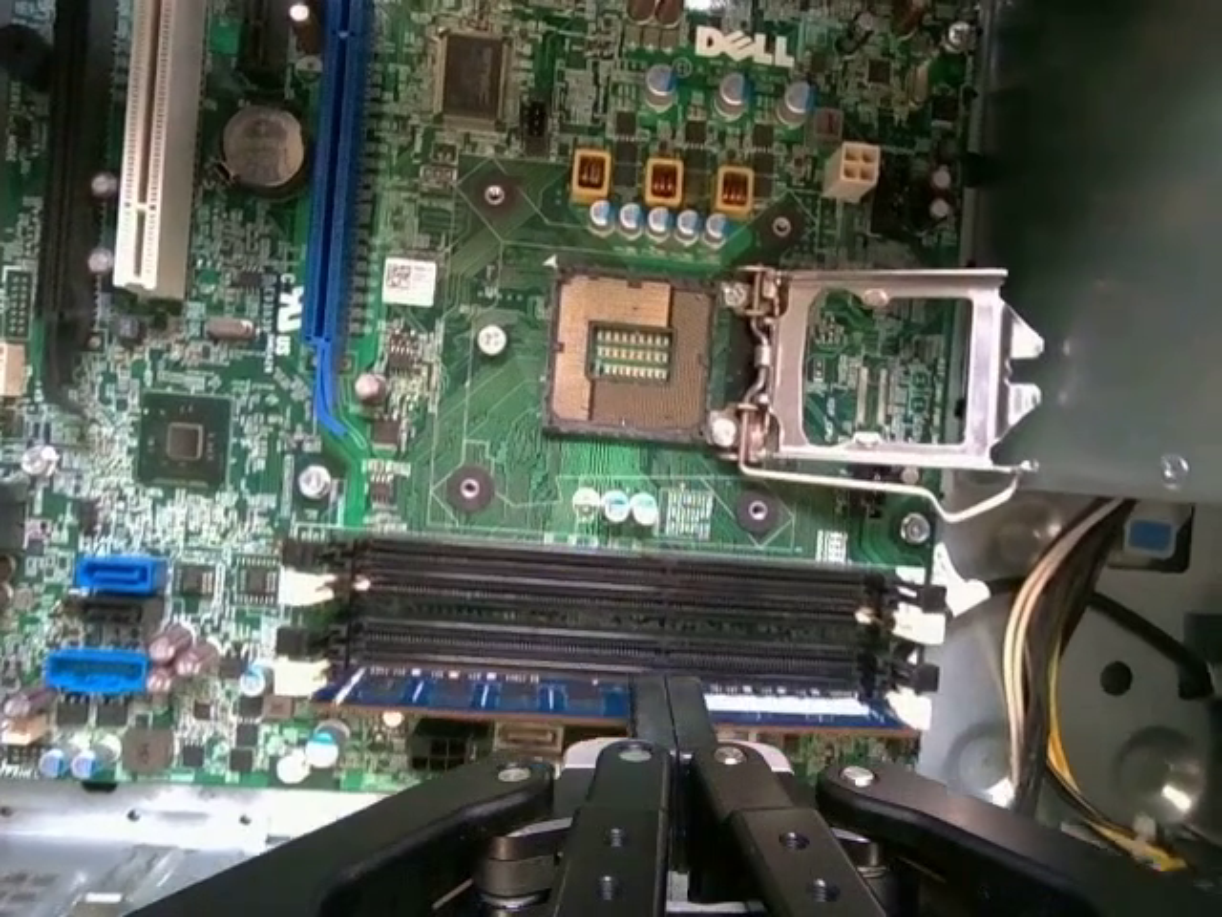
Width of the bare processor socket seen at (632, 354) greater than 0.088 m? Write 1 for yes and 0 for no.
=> 0
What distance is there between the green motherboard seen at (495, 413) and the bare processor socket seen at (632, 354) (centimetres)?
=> I'd say 3.8 cm.
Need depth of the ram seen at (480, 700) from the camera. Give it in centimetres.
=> Maybe 16.8 cm.
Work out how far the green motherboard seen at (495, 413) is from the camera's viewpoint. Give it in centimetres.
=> Looks like 19.3 cm.
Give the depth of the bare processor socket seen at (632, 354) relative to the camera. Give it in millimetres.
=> Somewhere near 194 mm.
